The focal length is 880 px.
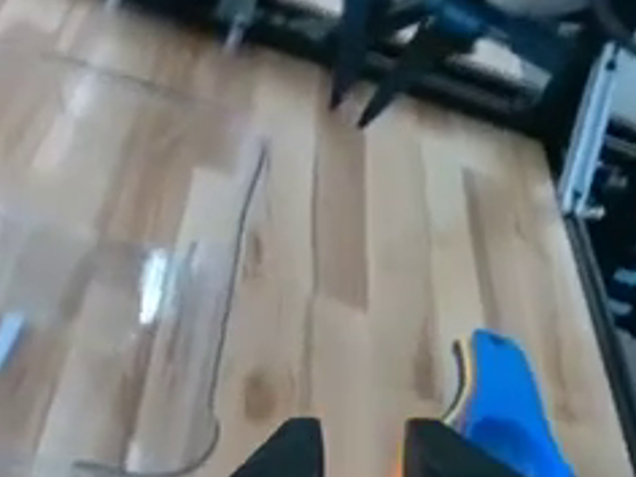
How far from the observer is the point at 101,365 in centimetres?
46.8

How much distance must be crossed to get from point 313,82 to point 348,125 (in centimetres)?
6.2

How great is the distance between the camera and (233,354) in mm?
508

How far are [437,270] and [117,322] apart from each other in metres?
0.25

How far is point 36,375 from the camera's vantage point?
447 mm

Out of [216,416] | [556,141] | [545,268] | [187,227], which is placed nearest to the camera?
[216,416]

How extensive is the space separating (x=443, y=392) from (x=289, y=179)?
0.21 meters

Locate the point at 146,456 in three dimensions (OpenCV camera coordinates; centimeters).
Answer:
(-8.7, 11.1, 43.5)

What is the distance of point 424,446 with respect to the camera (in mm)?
97

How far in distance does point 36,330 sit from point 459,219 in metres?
0.36

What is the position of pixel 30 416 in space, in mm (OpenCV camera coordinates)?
(-144, 89, 427)

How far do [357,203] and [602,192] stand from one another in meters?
0.34

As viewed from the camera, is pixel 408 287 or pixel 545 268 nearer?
pixel 408 287

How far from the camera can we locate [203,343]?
50.7 cm

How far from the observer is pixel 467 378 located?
46.6 cm

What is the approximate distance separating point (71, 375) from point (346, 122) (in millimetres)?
376

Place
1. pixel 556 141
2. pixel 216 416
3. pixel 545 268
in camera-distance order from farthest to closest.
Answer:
pixel 556 141, pixel 545 268, pixel 216 416

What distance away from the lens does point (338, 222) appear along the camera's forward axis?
2.104ft

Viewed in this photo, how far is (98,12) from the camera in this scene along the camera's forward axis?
2.453 feet

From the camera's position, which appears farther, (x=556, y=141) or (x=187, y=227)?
(x=556, y=141)

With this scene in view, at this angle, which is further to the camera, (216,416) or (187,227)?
(187,227)

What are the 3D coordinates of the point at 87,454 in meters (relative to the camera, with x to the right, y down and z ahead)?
(-0.115, 0.107, 0.423)

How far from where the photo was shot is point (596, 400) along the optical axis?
1.945ft
